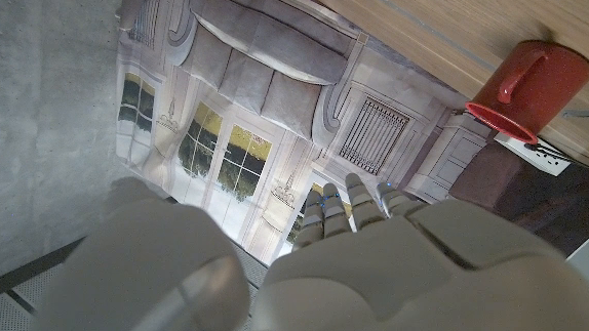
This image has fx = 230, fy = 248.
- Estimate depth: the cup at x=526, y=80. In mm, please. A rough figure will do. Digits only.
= 243
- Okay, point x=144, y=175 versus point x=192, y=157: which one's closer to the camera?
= point x=192, y=157
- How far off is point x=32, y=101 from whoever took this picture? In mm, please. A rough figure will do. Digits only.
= 811
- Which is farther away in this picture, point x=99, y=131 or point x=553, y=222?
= point x=99, y=131
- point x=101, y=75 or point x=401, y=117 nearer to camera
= point x=401, y=117
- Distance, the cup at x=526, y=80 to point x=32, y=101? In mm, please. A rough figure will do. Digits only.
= 1279
